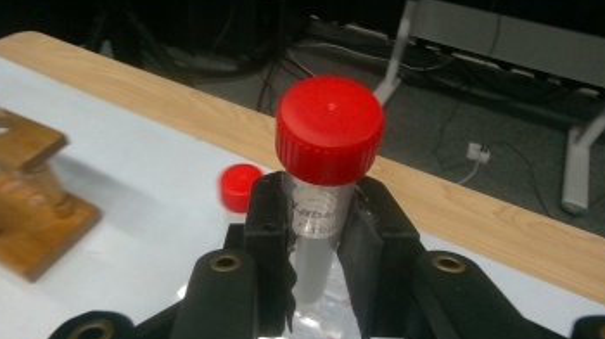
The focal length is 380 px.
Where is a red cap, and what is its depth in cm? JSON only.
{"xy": [239, 177], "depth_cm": 16.0}
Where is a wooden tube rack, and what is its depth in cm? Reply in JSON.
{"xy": [7, 208], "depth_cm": 28.3}
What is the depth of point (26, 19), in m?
1.194
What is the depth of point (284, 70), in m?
1.711
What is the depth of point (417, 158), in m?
1.315
